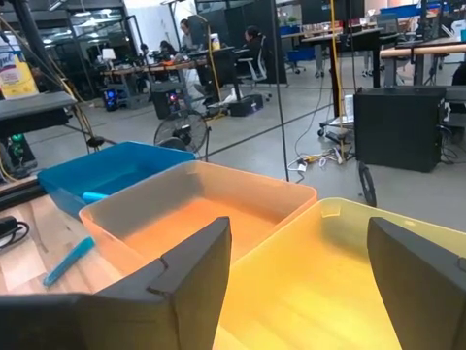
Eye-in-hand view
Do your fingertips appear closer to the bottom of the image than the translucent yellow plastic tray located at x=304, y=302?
No.
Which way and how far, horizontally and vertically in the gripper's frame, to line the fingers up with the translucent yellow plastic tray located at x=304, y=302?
Go 20 millimeters to the right and 160 millimeters down.
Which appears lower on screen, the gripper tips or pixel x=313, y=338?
Pixel x=313, y=338 is lower in the photo.
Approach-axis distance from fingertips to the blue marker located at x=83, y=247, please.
275 millimeters along the approach axis.
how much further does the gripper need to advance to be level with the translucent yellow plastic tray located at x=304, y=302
About 141 millimeters along the axis.
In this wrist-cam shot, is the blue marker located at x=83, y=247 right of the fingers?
no
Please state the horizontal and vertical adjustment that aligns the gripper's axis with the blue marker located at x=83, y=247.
The in-plane displacement from the gripper axis to the blue marker located at x=83, y=247 amounts to 271 millimeters to the left and 188 millimeters down.
